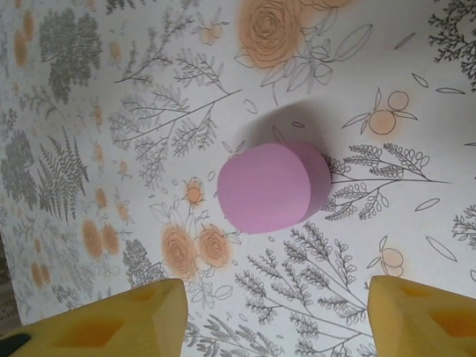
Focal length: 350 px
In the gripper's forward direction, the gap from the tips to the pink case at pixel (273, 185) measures 67 mm.
